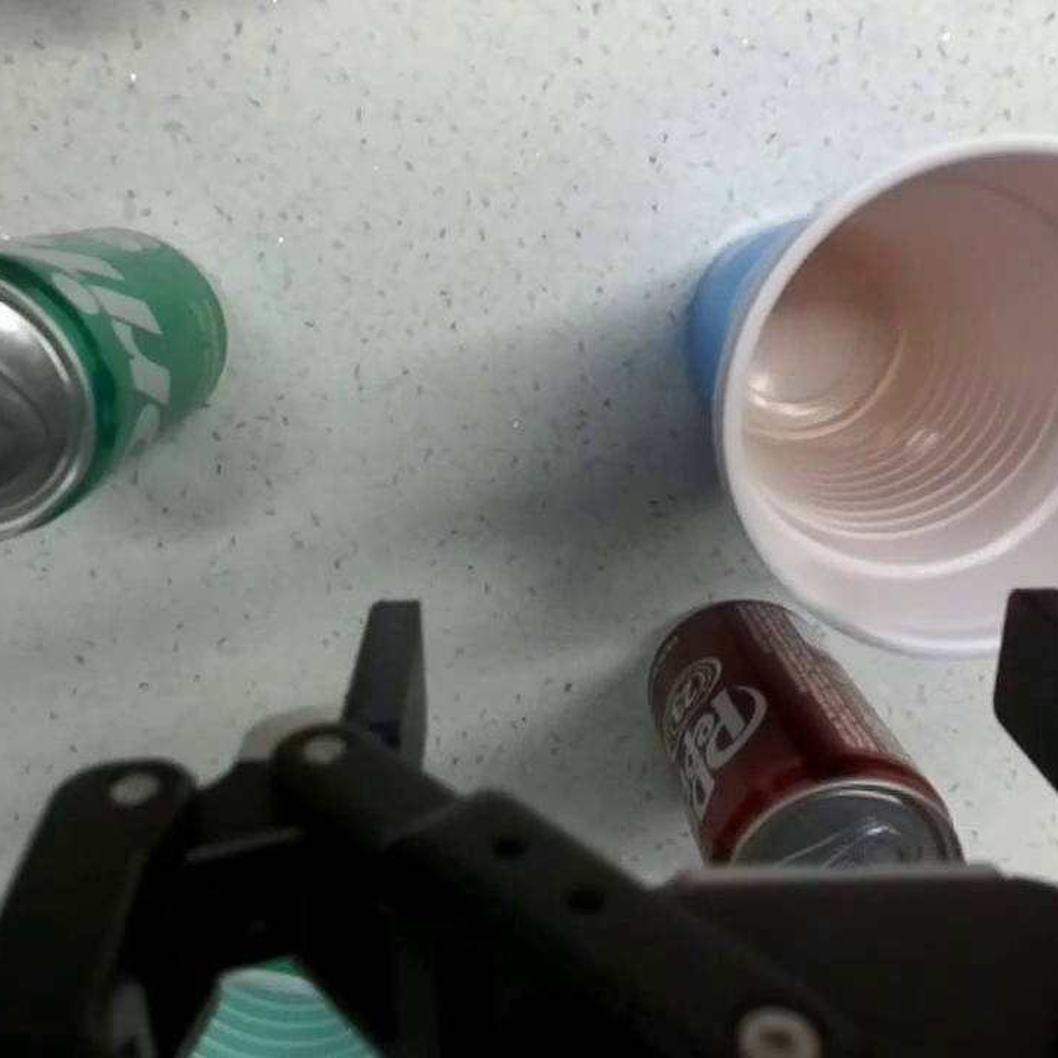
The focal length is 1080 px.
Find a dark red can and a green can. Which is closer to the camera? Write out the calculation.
Dark red can: pixel (773, 706), depth: about 26.5 cm
Green can: pixel (141, 331), depth: about 23.0 cm
Compare the depths: 23.0 < 26.5
Closer: green can
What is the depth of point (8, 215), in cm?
29.4
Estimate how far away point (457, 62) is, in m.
0.29
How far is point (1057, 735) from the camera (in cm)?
14.3
